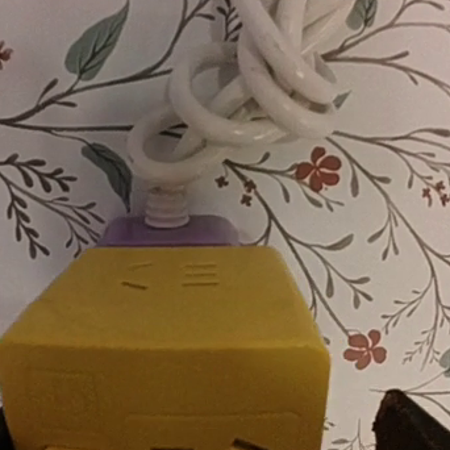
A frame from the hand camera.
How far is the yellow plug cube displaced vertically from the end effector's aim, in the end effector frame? 3.1 centimetres up.
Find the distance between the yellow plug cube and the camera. 6.9 centimetres.
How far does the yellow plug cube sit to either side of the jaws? 0.8 centimetres left.
